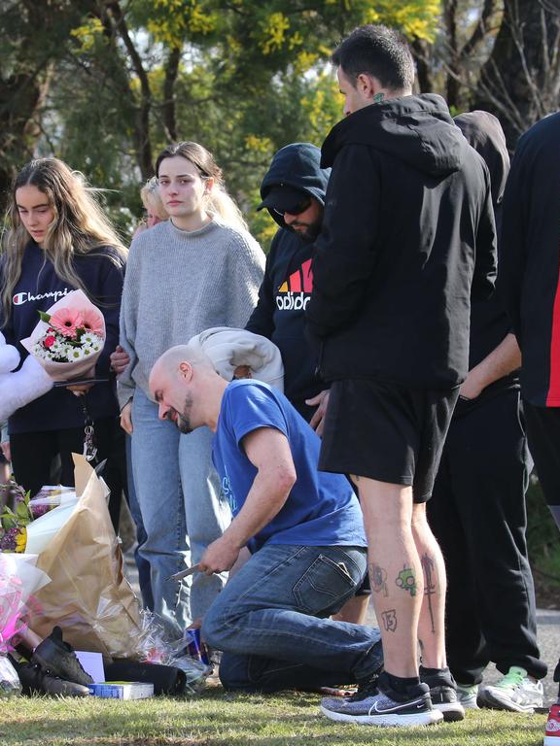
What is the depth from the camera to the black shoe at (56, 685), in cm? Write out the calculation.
Edge pixels: (16, 666), (89, 695)
Real span parallel to the image plane ≈ 25.5 cm
Span in pixels = √((89 - 16)² + (695 - 666)²) = 79 px
Focal length ≈ 2380 px
Depth = focal length × real span / span in pixels = 2380 × 25.5 / 79 = 768.2 cm
